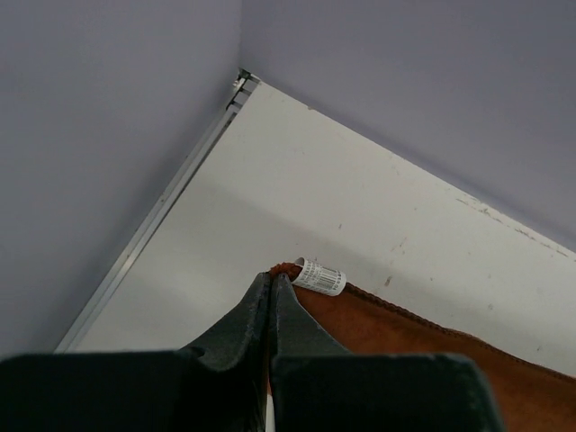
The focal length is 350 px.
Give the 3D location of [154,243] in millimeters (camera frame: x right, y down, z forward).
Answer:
(-179, 31, 449)

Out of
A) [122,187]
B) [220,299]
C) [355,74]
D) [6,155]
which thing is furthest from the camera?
[355,74]

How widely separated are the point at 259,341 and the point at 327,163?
1.555 ft

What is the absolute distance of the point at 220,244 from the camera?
464 millimetres

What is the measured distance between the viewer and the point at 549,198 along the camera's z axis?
1.736 ft

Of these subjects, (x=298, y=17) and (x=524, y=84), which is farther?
(x=298, y=17)

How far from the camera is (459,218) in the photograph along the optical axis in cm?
55.1

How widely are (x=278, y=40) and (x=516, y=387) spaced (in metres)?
0.495

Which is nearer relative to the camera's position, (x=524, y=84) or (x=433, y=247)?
(x=524, y=84)

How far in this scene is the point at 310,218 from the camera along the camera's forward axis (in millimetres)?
502

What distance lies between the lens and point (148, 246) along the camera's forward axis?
1.468 feet

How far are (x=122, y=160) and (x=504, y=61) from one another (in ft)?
1.419

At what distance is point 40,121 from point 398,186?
459 millimetres

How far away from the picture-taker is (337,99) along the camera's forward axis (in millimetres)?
552

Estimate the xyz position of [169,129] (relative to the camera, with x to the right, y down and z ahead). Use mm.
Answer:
(-156, -112, 438)

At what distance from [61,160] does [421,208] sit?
468 mm

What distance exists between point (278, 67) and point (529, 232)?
0.487m

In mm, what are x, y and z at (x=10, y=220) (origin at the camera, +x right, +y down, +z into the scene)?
(-209, 1, 256)

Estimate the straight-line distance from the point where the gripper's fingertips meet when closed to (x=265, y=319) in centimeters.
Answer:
5.3

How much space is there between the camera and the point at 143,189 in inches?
17.63

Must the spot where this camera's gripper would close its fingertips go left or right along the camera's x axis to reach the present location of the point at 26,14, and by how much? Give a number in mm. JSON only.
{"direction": "left", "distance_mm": 140}

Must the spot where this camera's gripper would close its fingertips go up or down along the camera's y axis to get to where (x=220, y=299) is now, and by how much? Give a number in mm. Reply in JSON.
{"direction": "down", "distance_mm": 77}

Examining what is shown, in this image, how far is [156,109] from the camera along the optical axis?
381 millimetres

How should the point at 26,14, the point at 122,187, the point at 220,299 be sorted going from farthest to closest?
1. the point at 220,299
2. the point at 122,187
3. the point at 26,14

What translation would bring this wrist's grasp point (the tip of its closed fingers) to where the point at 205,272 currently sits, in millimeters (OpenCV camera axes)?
(-105, 44, 300)

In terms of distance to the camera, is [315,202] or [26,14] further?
[315,202]

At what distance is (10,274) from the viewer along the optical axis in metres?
0.285
